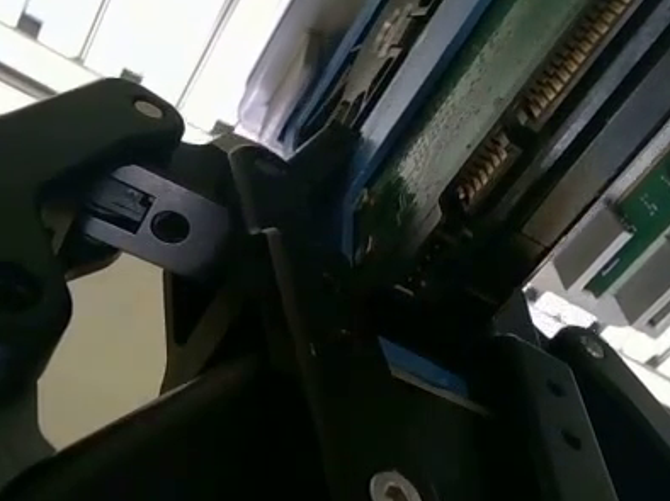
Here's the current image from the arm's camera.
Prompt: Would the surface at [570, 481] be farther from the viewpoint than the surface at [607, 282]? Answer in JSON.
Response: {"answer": false}

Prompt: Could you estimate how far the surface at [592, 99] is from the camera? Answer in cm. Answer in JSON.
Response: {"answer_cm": 9.6}

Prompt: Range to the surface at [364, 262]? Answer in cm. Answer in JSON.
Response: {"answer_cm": 11.7}

